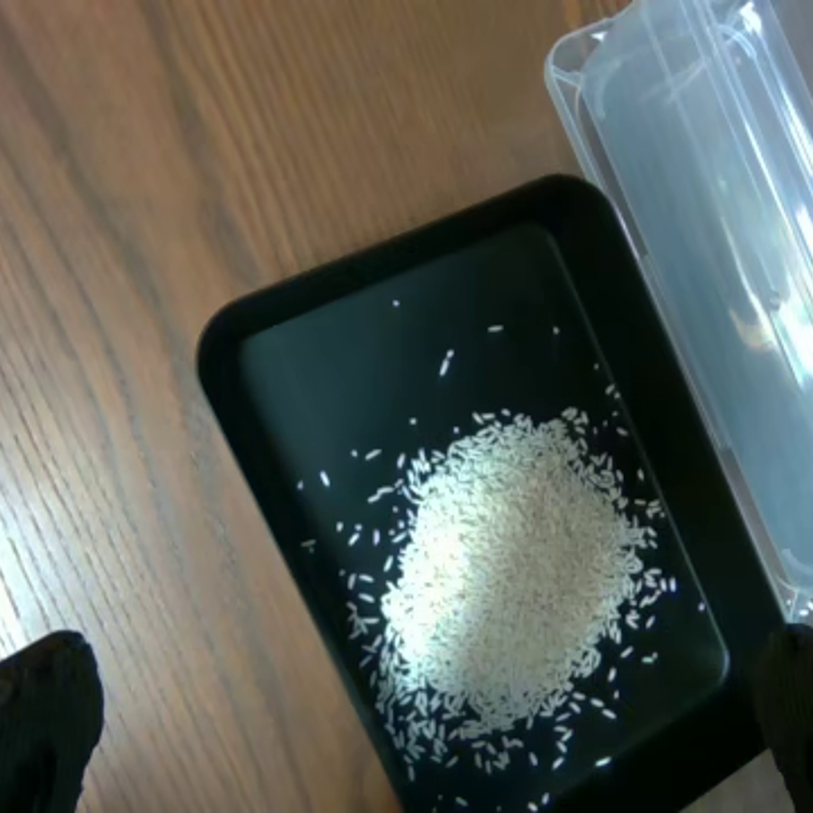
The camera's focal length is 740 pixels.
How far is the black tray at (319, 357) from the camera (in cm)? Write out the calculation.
Physical size ≈ 19.0 cm
Opposite edges: (313, 614), (711, 448)
Size in pixels = √((711 − 313)² + (614 − 448)²) = 431 px
Depth = focal length × physical size ÷ size in pixels = 740 × 19.0 ÷ 431 = 32.6 cm
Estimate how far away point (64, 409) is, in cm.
28.4
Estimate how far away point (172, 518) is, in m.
0.294
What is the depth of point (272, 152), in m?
0.308
